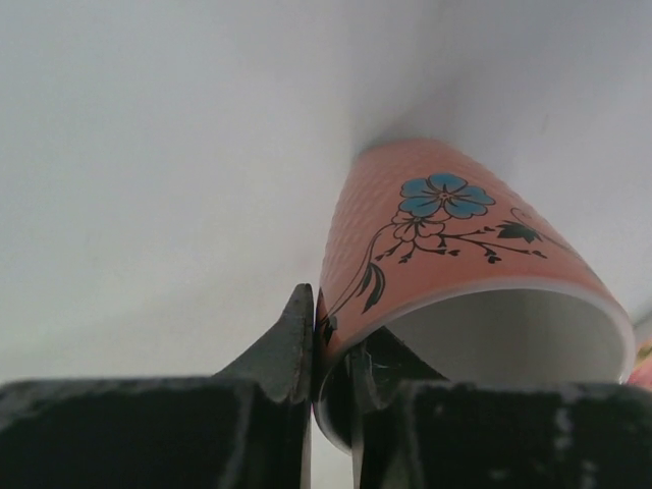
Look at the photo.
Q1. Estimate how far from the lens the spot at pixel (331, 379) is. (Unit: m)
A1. 0.102m

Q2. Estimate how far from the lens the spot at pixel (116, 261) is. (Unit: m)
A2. 0.198m

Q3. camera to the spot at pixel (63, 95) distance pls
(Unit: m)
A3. 0.156m

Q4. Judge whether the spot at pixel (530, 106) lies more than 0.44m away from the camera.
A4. Nope

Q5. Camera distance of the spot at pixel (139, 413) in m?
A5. 0.033m

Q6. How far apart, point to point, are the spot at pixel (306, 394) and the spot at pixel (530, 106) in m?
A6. 0.177m

